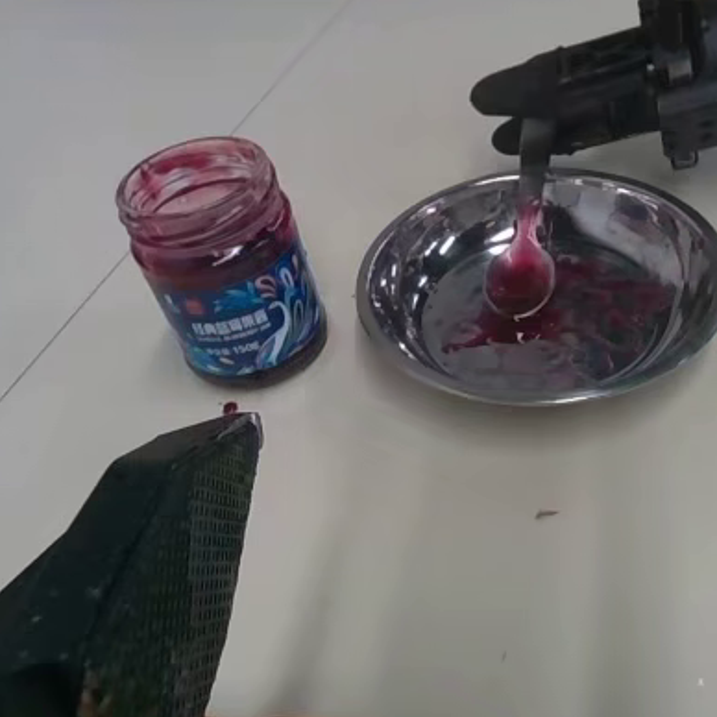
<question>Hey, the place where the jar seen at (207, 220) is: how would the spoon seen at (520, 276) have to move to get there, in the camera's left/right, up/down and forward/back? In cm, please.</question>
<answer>left: 10 centimetres, up: 1 centimetre, back: 6 centimetres</answer>
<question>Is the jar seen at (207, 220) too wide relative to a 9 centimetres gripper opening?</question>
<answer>no</answer>
